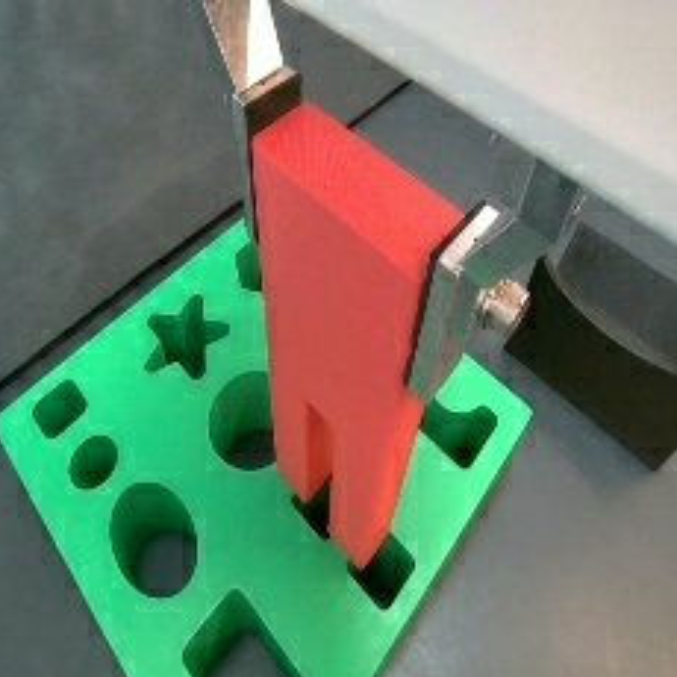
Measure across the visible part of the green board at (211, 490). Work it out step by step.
True span ≈ 24.2 cm
Edges: (36, 385), (412, 610)
Span in pixels = sqrt((412 - 36)^2 + (610 - 385)^2) = 438 px
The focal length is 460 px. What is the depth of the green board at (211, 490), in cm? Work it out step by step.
Distance from the camera = focal length * true span / span in pixels = 460 * 24.2 / 438 = 25.4 cm
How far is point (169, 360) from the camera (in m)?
0.34
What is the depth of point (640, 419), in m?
0.30
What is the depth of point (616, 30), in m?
0.06
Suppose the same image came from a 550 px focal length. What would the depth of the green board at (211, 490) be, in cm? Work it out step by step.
Distance from the camera = focal length * true span / span in pixels = 550 * 24.2 / 438 = 30.4 cm
